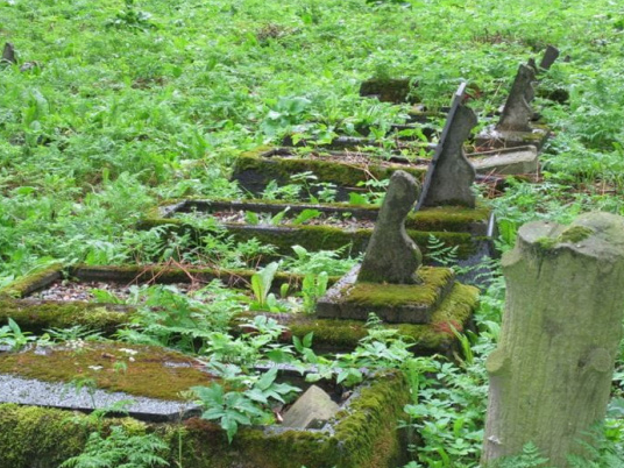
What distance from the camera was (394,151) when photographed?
9.55 metres

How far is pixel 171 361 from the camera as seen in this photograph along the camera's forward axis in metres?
4.66

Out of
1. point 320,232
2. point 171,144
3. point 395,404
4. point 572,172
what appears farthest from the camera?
point 171,144

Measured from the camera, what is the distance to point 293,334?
519 cm

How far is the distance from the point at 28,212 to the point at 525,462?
5864 millimetres

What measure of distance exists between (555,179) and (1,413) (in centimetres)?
578

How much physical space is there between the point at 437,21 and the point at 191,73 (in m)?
5.41

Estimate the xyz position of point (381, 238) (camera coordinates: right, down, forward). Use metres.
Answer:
(0.37, 0.02, 5.47)

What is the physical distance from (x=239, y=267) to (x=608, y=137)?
14.6 feet

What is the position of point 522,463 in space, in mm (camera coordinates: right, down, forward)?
(686, 751, 3315)

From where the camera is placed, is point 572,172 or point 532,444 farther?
point 572,172

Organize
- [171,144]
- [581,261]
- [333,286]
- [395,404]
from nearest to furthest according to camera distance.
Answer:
[581,261], [395,404], [333,286], [171,144]

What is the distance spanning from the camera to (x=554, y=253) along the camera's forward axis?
3.29 metres

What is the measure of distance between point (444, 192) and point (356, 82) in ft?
19.7

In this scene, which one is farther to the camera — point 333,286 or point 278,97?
point 278,97

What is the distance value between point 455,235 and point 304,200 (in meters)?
1.88

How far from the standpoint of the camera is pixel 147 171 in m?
9.57

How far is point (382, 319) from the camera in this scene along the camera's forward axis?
206 inches

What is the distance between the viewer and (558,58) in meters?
14.1

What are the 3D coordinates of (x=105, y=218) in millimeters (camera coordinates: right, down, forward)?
(-1592, -121, 7816)

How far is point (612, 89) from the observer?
35.3 ft

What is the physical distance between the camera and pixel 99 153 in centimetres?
1002

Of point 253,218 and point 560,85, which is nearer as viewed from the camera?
point 253,218
